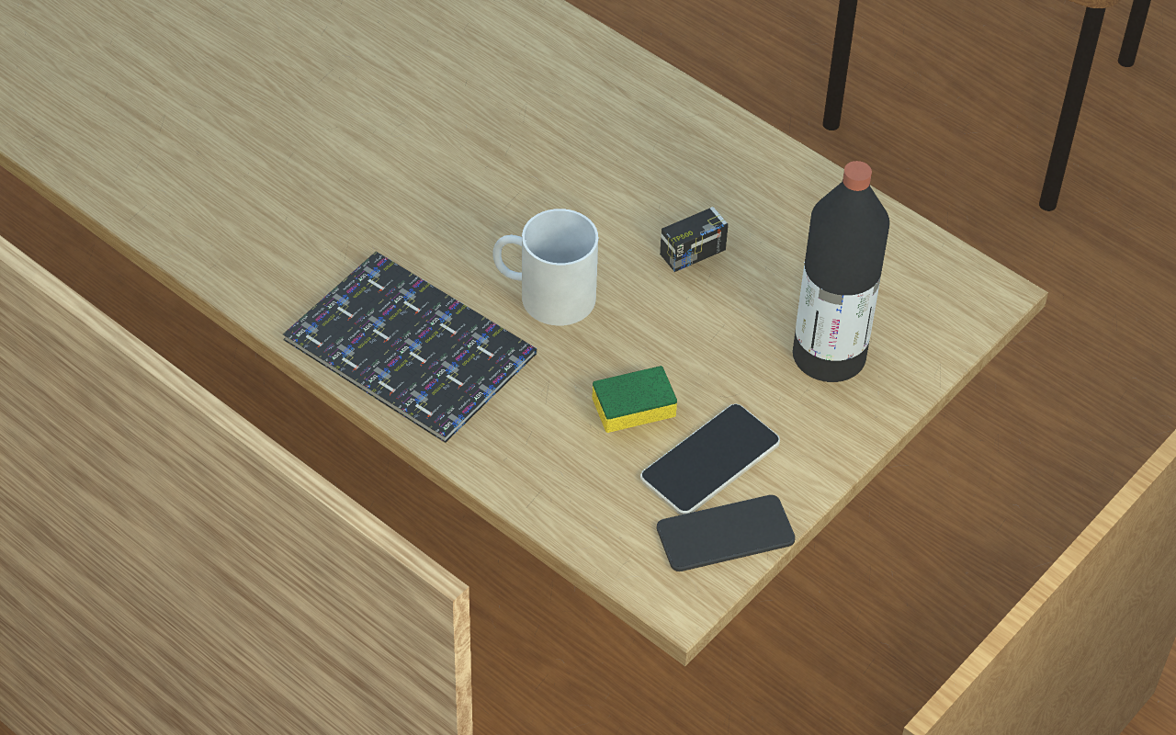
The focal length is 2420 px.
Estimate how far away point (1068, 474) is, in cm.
354.9
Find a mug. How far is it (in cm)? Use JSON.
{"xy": [555, 265], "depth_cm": 281.6}
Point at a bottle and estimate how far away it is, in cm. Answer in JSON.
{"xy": [841, 278], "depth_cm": 271.1}
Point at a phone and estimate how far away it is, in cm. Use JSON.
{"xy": [725, 533], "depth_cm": 269.9}
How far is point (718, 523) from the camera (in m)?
2.71
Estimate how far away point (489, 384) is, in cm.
282.4
